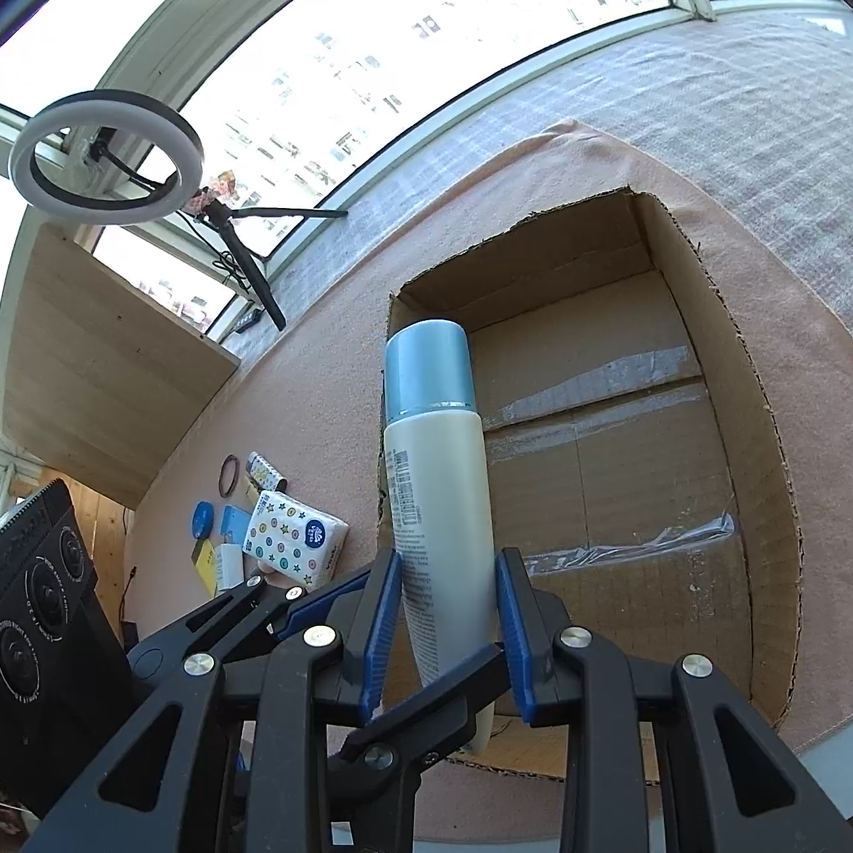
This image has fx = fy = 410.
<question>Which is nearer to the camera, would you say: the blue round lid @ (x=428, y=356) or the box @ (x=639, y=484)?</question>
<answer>That would be the blue round lid.</answer>
